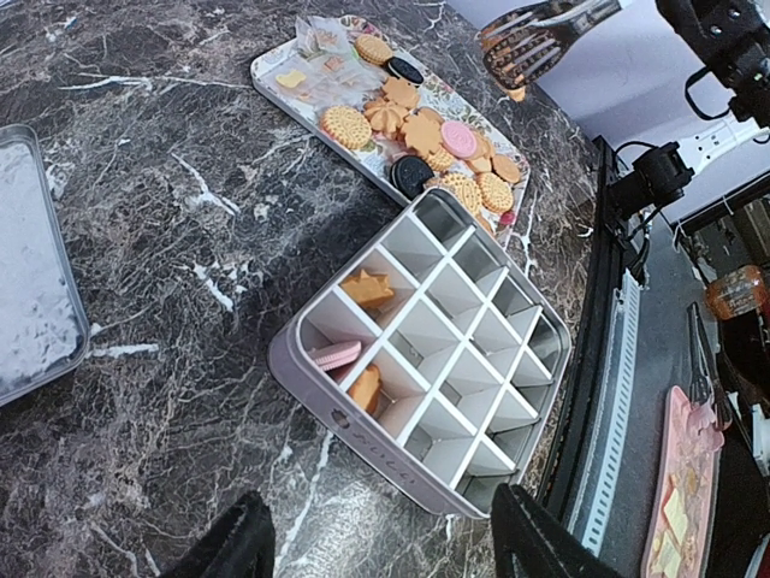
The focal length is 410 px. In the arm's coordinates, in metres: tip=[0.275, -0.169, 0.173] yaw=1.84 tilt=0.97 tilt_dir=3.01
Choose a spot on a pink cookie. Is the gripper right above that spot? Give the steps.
Pink cookie: at (458, 137)
Going straight down, the gripper lands at: (250, 484)
Gap right in the picture ≈ 0.165 m
Gap up in the picture ≈ 0.322 m
Picture right, in the arm's axes = (cos(yaw), sin(yaw)) = (cos(1.84), sin(1.84)) = (-0.266, 0.964)
Picture up, in the arm's axes = (-sin(yaw), cos(yaw)) = (-0.964, -0.266)
Move = gap right · picture right + gap up · picture up = 0.165 · (-0.266, 0.964) + 0.322 · (-0.964, -0.266) = (-0.354, 0.073) m
Goal = tip + move = (0.275, -0.169) + (-0.354, 0.073) = (-0.079, -0.096) m
Distance to move = √((-0.354)² + 0.073²) = 0.361 m
Lined up (within 0.02 m)? 0.361 ≥ 0.02, so no
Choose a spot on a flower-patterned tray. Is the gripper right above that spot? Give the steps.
Flower-patterned tray: at (373, 159)
Going straight down, the gripper lands at: (250, 484)
Gap right in the picture ≈ 0.078 m
Gap up in the picture ≈ 0.269 m
Picture right, in the arm's axes = (cos(yaw), sin(yaw)) = (cos(1.84), sin(1.84)) = (-0.266, 0.964)
Picture up, in the arm's axes = (-sin(yaw), cos(yaw)) = (-0.964, -0.266)
Move = gap right · picture right + gap up · picture up = 0.078 · (-0.266, 0.964) + 0.269 · (-0.964, -0.266) = (-0.280, 0.004) m
Goal = tip + move = (0.275, -0.169) + (-0.280, 0.004) = (-0.005, -0.165) m
Distance to move = √((-0.280)² + 0.004²) = 0.280 m
Lined up (within 0.02 m)? 0.280 ≥ 0.02, so no
